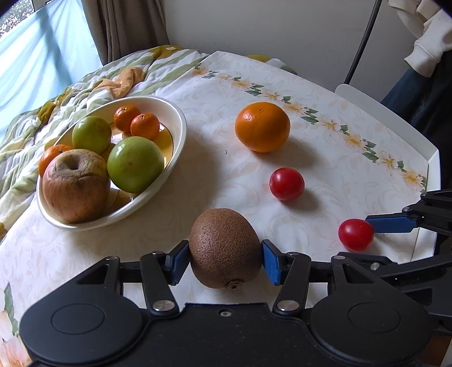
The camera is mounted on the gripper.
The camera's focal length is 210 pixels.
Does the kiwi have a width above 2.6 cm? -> yes
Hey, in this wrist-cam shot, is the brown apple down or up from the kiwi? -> up
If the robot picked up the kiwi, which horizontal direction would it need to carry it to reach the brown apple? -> left
